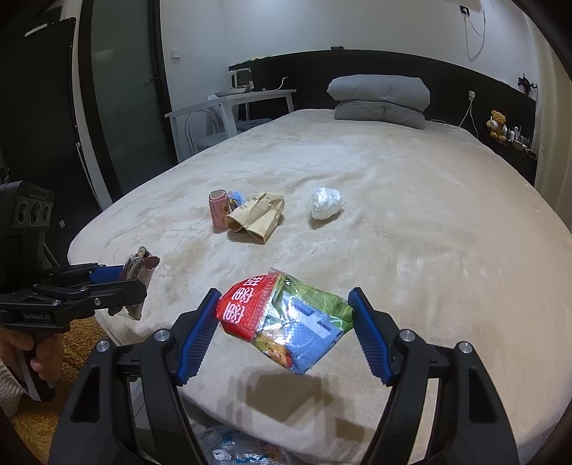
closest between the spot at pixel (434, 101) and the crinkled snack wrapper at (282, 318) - the crinkled snack wrapper at (282, 318)
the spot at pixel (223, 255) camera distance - 12 inches
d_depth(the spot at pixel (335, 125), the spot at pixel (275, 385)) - 35 inches
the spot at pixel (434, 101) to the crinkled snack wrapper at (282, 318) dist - 77 inches
